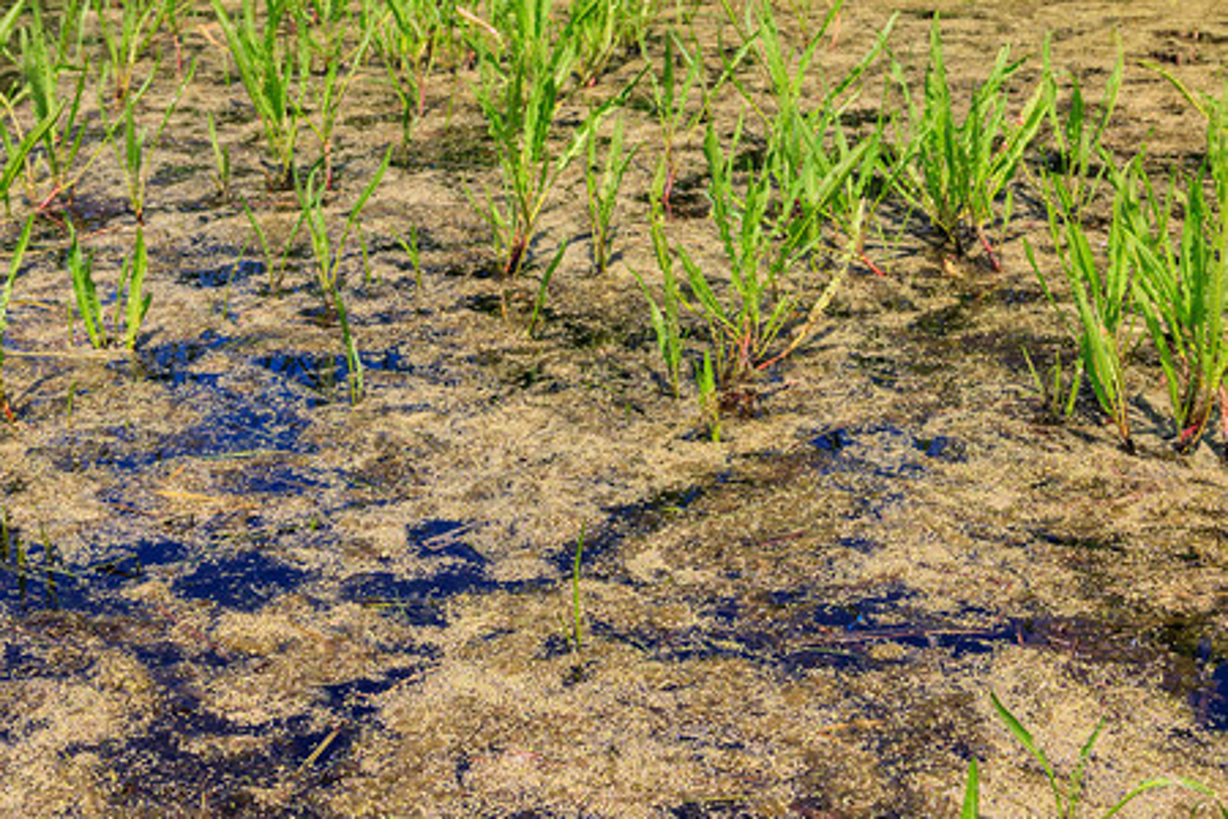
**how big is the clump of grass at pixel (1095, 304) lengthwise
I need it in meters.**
0.3

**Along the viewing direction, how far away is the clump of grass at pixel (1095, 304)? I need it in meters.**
2.2

